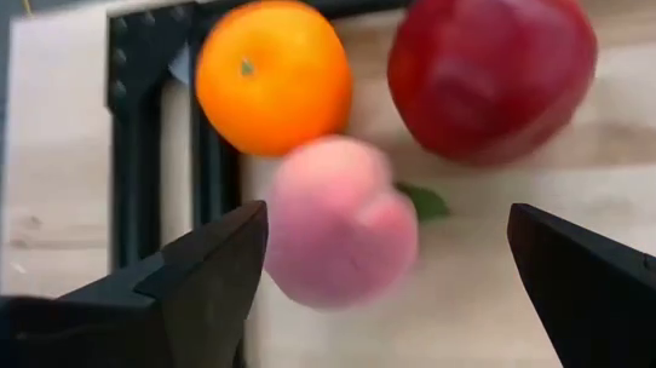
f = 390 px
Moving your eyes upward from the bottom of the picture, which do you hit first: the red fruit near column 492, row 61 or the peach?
the peach

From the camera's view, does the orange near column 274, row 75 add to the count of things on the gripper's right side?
no

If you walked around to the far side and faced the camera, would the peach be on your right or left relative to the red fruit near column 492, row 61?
right

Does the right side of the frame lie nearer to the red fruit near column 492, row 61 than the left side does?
yes

